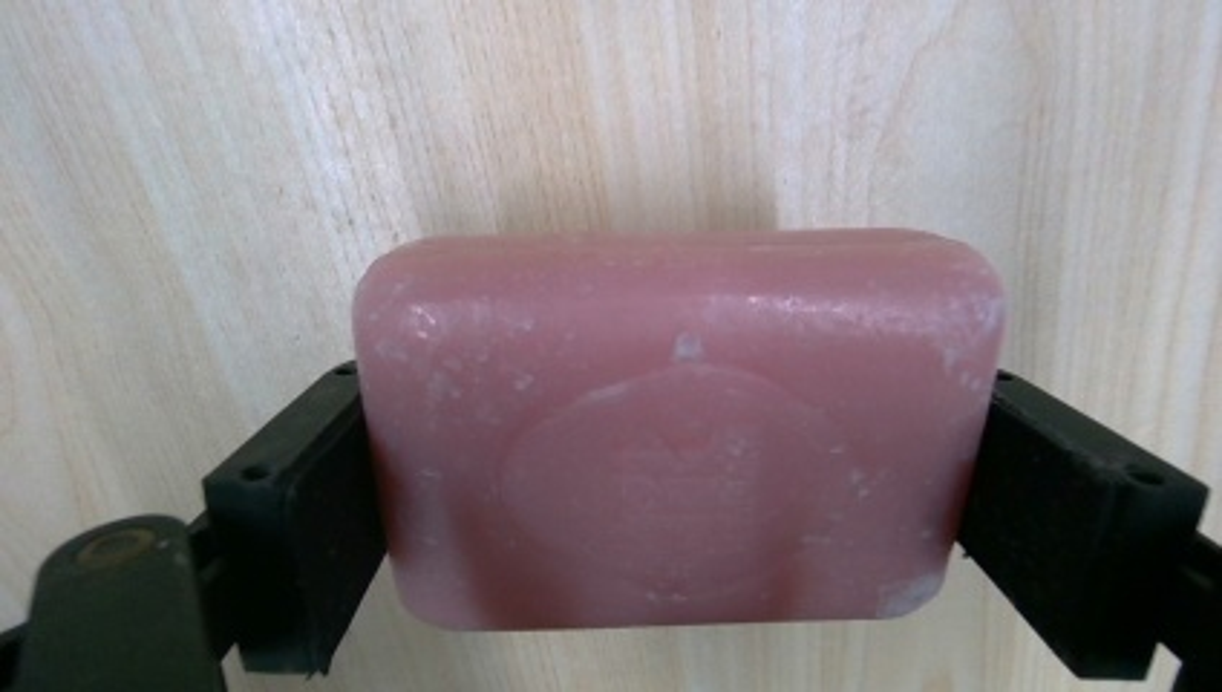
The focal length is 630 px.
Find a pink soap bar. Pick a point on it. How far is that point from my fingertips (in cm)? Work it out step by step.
Where the fingertips would meet: at (659, 382), depth ≈ 11.2 cm
Pink soap bar: at (675, 410), depth ≈ 6.5 cm
Forward = object depth - fingertip depth = 6.5 - 11.2 = -4.7 cm
Right of the fingertips ≈ -0.2 cm
Down from the fingertips ≈ 0.0 cm
Distance = √(forward² + right² + down²) = √((-4.7)² + (-0.2)² + 0.0²) = 4.7 cm
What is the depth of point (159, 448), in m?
0.13
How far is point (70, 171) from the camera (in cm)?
11.2
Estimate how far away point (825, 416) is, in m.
0.07
